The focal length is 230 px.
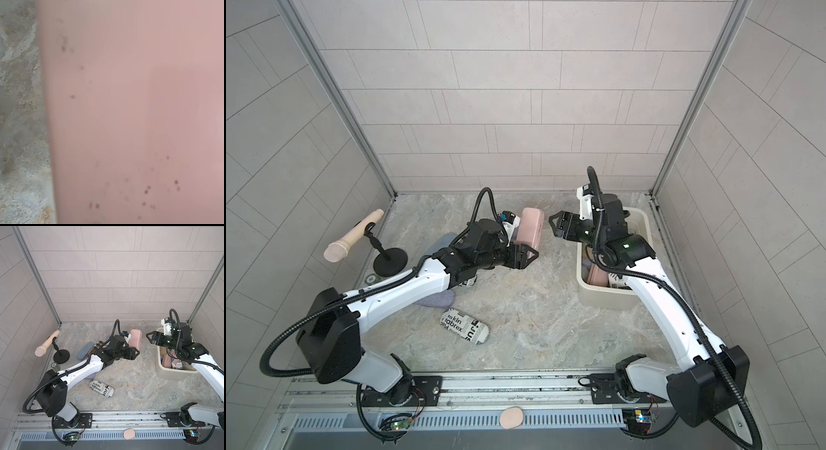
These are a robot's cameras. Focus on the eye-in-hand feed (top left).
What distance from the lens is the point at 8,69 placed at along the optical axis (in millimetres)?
310

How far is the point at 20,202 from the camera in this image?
0.262m

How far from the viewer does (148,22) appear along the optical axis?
0.047 metres

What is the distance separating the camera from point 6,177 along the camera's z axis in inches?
10.56

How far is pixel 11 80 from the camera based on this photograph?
306mm

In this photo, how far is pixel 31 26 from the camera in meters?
0.339

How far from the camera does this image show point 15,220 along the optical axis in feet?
0.837

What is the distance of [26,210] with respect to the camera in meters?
0.260

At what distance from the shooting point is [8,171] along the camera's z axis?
270mm

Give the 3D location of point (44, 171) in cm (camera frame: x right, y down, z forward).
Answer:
(-6.9, 6.1, 27.7)

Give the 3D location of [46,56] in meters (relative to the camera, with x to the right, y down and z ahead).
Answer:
(-0.013, -0.011, 0.054)

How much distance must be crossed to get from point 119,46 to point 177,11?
0.044ft

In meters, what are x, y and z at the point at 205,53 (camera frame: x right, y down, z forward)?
(0.019, -0.011, 0.045)
